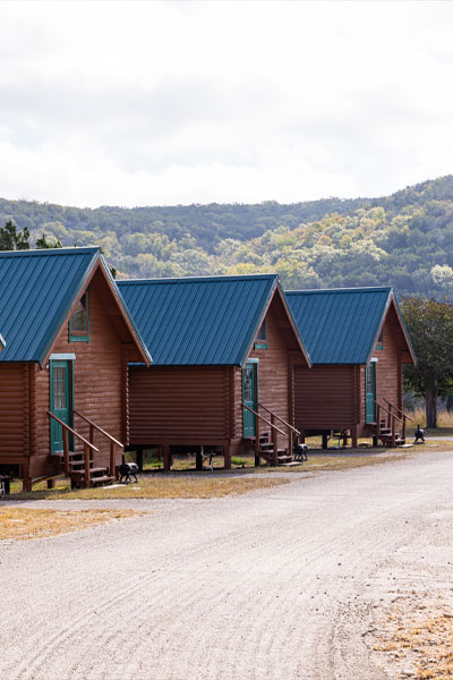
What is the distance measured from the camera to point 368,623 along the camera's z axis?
32.7ft

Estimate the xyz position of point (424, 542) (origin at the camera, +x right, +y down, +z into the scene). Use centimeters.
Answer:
(282, 288, 1518)

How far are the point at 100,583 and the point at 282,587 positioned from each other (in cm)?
207

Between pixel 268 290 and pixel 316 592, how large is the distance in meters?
22.2

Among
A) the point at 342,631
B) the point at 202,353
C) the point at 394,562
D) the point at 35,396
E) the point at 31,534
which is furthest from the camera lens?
the point at 202,353

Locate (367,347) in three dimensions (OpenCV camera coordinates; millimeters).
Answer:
(5377, 281, 40625)

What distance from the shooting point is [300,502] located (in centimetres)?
2088

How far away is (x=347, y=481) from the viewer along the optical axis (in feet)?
85.8

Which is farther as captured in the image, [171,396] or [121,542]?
[171,396]

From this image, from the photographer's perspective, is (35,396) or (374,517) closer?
(374,517)

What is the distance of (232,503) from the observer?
2075 cm

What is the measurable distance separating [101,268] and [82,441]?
172 inches

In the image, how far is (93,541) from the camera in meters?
15.5

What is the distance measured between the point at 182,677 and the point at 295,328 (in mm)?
27736

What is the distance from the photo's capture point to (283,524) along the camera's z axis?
1728cm

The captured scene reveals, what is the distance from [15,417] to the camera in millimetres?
24562

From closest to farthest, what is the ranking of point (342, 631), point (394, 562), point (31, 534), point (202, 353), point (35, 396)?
point (342, 631), point (394, 562), point (31, 534), point (35, 396), point (202, 353)

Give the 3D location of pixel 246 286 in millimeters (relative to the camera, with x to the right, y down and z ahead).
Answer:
(630, -1711, 33875)

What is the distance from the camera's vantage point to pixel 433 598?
11.2m

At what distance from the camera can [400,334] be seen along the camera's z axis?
152ft

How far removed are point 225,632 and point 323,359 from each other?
31.6m

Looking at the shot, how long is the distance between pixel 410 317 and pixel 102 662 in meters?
48.2

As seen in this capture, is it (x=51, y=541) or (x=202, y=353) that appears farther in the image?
(x=202, y=353)
